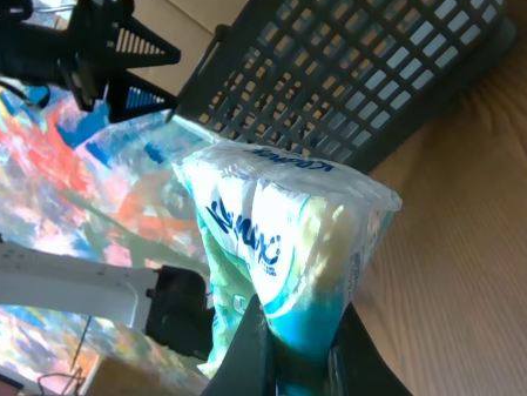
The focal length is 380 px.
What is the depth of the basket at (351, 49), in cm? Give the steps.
Real size ≈ 34.3 cm
Opposite edges: (194, 72), (481, 72)
Size in the image = 481 − 194 = 287 px
Distance = focal length × real size ÷ size in the image = 380 × 34.3 ÷ 287 = 45.4 cm
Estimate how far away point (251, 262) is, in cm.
8.1
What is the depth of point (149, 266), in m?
1.236
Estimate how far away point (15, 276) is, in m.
0.424
